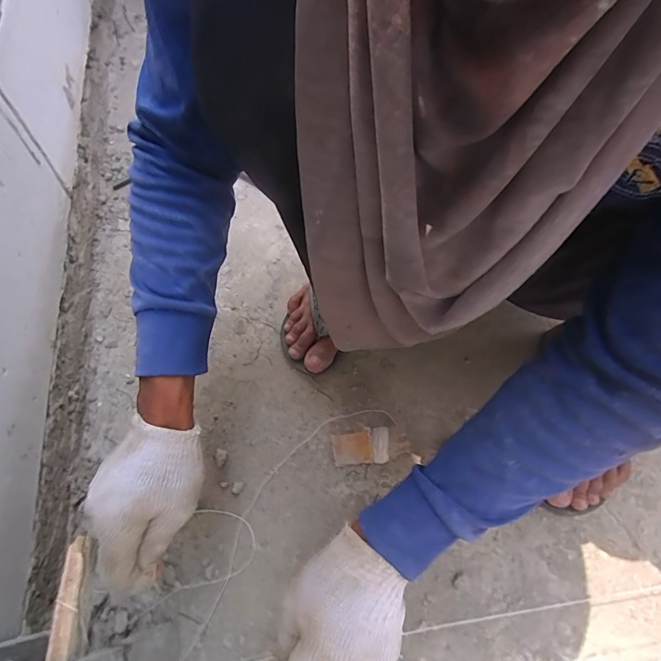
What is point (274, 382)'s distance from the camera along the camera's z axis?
57.5cm

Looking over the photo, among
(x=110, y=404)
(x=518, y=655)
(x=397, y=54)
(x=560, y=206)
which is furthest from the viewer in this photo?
(x=110, y=404)

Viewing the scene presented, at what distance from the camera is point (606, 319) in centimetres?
26.1

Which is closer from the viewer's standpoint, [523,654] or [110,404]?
[523,654]

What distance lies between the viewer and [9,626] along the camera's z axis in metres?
0.365

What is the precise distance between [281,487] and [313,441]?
7.0 cm

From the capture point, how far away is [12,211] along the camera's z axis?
484 millimetres

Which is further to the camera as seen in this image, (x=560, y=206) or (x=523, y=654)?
(x=523, y=654)

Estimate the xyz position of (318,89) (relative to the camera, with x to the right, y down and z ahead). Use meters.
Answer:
(-0.006, -0.115, 0.196)

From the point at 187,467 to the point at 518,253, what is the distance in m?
0.309

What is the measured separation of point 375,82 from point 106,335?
1.866ft

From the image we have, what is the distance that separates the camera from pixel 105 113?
83.5 centimetres

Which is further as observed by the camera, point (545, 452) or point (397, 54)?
point (545, 452)

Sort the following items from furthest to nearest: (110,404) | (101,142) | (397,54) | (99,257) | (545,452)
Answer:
(101,142) > (99,257) > (110,404) > (545,452) > (397,54)

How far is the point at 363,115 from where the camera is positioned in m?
0.199

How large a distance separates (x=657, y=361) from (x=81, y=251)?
0.711 metres

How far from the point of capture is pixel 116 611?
439 mm

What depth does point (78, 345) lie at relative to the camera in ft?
1.885

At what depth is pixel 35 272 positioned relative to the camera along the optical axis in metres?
0.506

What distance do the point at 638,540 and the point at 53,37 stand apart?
111.0 centimetres

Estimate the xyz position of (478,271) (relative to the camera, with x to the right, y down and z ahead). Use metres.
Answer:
(0.092, -0.037, 0.254)

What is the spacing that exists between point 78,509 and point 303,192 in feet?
1.550

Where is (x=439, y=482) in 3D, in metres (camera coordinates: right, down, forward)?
(0.084, 0.117, 0.317)
